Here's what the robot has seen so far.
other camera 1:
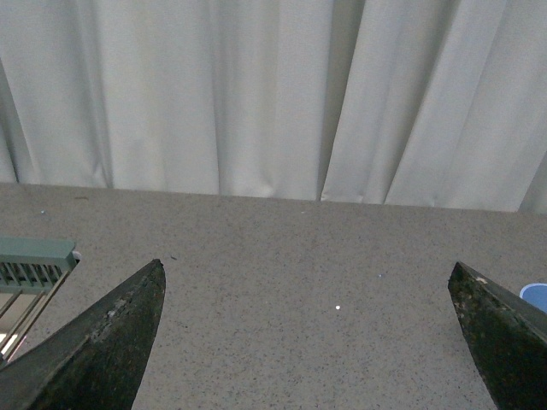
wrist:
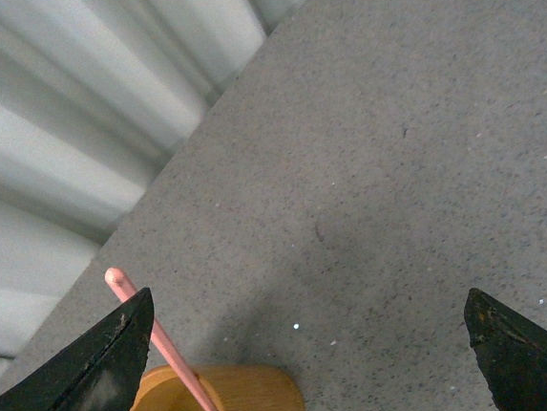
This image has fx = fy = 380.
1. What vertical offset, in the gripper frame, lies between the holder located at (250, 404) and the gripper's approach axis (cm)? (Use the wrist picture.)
It's 14.9 cm down.
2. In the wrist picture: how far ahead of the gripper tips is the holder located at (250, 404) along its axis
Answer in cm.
6.6 cm from the fingertips.
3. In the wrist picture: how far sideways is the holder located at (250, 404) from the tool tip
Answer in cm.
Probably 2.0 cm left.
